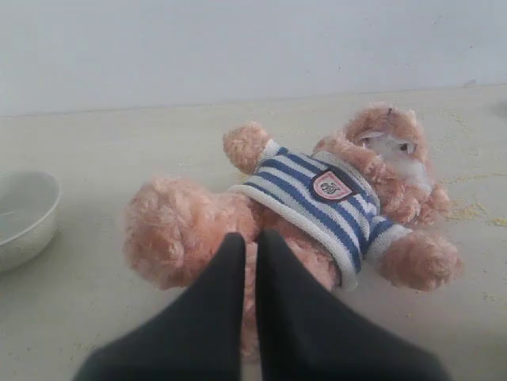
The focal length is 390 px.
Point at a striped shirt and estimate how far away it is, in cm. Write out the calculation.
Pixel: (318, 190)
Edges: (263, 153), (381, 256)
Size in the image = √((381 - 263)² + (256 - 153)²) = 157 px
Real size ≈ 13.1 cm
Depth = focal length · real size / size in the image = 390 · 13.1 / 157 = 32.5 cm
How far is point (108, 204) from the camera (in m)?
0.47
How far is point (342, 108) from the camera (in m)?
0.64
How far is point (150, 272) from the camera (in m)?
0.24
